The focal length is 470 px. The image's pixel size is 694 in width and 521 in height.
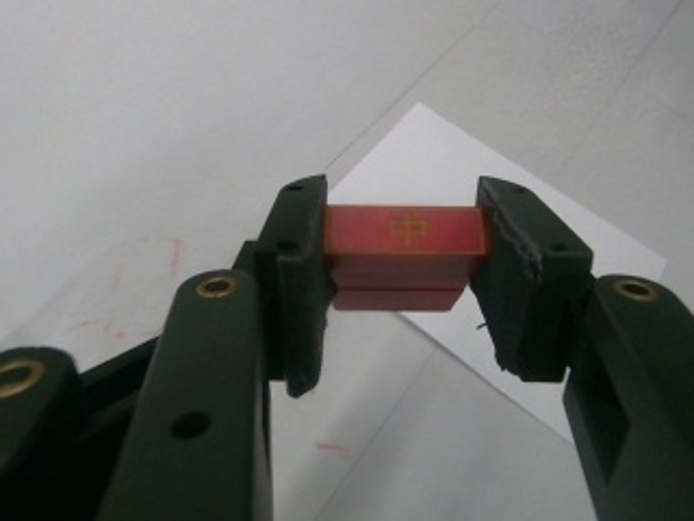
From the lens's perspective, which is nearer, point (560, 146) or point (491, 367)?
point (491, 367)

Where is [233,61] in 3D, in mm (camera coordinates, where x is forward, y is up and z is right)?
(257, 107, -61)

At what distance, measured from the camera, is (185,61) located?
0.837 ft

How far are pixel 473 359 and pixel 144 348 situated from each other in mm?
145

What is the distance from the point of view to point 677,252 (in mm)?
223

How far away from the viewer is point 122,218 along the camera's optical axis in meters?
0.212

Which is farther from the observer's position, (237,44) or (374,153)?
(237,44)

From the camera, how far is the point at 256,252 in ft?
0.270

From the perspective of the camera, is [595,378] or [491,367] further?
[491,367]

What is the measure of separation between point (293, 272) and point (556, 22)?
0.297 m

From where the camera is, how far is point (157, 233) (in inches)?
8.27

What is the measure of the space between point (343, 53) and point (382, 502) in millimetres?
227

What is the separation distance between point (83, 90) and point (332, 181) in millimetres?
136

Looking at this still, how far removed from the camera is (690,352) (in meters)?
0.061

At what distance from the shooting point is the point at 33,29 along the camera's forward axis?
0.258 meters

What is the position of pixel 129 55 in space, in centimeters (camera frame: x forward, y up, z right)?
(25.4, 10.9, -11.6)

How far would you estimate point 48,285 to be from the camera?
0.197 metres

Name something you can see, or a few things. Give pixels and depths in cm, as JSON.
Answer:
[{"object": "red stamp", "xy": [404, 252], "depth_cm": 10.0}]
